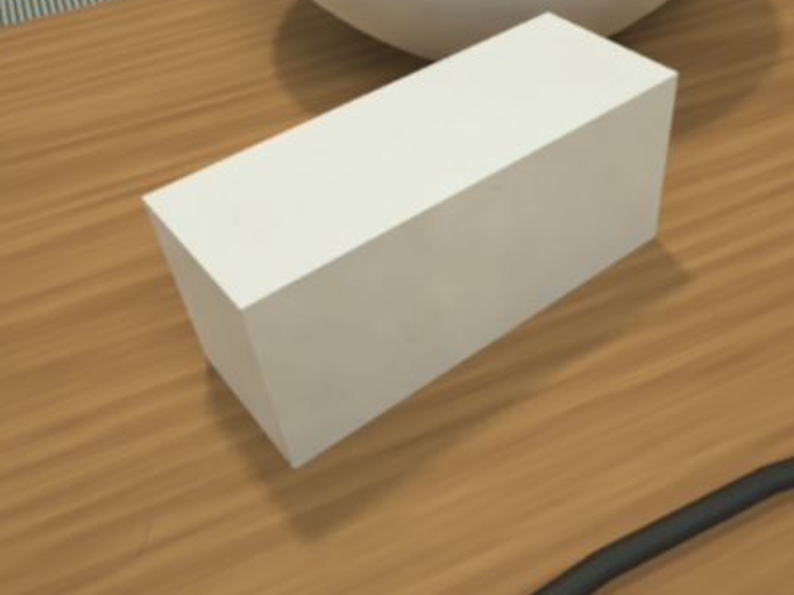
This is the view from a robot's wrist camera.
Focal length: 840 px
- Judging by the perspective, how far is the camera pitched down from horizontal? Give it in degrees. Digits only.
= 44
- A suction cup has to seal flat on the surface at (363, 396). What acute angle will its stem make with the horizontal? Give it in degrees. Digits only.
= 0
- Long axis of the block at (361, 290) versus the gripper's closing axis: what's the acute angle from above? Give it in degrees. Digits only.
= 40
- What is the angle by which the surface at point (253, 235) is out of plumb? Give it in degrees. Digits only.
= 90
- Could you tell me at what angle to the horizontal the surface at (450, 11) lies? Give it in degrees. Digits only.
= 61
